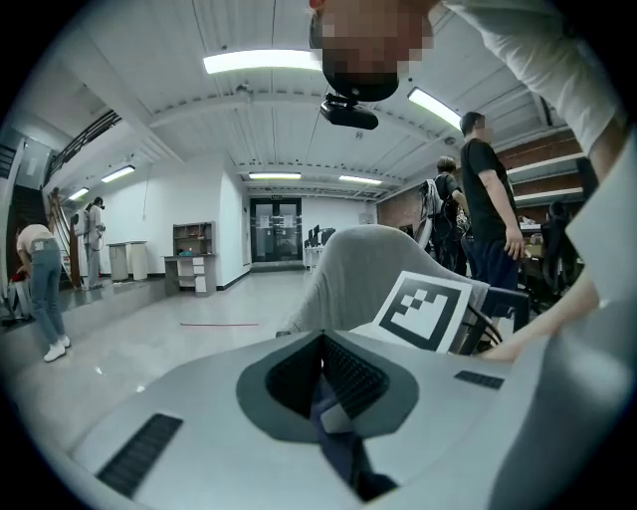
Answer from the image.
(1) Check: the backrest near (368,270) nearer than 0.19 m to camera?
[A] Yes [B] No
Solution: B
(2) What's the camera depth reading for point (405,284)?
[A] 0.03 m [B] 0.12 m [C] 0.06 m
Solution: B
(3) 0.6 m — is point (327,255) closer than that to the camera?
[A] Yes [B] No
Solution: A
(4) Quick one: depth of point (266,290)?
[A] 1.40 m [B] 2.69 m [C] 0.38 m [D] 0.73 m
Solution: B
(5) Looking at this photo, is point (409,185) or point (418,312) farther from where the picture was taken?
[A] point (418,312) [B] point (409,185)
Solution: B
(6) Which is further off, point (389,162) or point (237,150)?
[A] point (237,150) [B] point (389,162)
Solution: B
